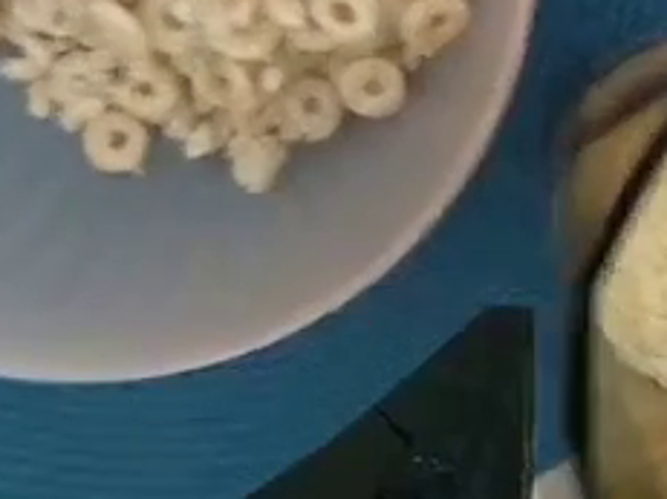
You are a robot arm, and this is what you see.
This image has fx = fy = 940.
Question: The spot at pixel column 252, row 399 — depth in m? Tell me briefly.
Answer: I'd say 0.271 metres.

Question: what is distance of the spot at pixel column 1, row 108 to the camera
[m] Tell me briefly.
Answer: Estimated at 0.251 metres.

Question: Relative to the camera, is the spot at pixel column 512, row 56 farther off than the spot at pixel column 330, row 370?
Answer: No.

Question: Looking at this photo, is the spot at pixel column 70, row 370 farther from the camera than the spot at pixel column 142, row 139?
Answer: No.

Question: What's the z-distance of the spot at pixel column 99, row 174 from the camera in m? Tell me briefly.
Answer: The spot at pixel column 99, row 174 sits about 0.253 metres away.

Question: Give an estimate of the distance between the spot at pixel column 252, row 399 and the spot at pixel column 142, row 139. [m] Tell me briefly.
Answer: Just about 0.076 metres.

